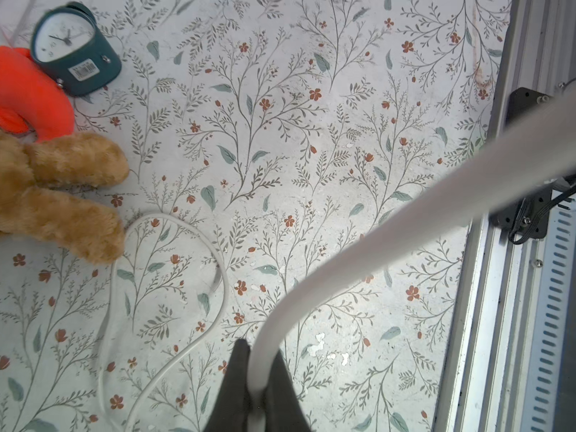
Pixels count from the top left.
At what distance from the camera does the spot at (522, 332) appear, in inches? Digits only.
14.1
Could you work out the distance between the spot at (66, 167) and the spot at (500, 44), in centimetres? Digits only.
62.4
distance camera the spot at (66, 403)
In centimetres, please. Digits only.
27.1
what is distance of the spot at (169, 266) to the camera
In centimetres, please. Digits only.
30.5
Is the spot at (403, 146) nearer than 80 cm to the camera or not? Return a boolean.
True
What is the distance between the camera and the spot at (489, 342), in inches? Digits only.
13.8
